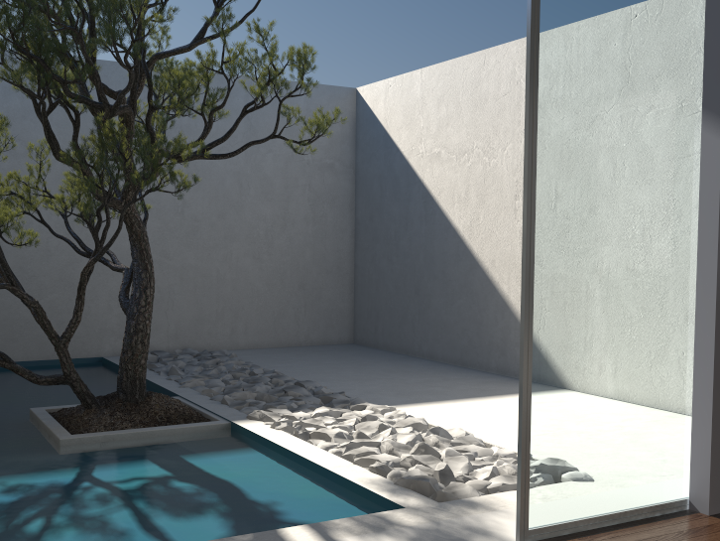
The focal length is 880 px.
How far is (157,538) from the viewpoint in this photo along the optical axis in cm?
335

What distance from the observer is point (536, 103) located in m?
3.15

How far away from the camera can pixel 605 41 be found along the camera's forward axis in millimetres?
3319

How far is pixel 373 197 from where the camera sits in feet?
30.1

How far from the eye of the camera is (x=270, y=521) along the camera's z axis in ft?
11.7

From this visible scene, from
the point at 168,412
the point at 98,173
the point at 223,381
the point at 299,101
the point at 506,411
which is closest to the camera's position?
the point at 98,173

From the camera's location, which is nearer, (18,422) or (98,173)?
(98,173)

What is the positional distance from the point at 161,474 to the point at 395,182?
5.07 meters

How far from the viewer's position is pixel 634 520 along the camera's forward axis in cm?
347

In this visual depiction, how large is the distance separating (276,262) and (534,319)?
607 centimetres

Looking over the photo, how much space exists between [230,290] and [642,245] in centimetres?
591

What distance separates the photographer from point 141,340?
5.34 metres

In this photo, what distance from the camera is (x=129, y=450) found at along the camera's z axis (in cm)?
477

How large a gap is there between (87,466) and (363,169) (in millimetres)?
5518

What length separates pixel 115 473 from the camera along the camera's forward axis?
4.30 meters

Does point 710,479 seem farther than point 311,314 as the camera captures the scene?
No

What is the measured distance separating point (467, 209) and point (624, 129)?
4369mm

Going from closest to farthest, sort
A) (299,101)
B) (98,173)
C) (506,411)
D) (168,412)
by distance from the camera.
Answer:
1. (98,173)
2. (168,412)
3. (506,411)
4. (299,101)

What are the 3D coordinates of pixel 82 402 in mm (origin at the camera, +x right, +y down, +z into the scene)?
(-1675, 797, 5286)

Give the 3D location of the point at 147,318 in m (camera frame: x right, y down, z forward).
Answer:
(-1.30, 0.29, 5.38)

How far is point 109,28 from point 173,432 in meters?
2.34

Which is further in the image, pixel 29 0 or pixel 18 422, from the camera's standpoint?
pixel 18 422

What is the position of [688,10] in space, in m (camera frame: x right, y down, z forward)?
(1.32, -1.04, 3.53)
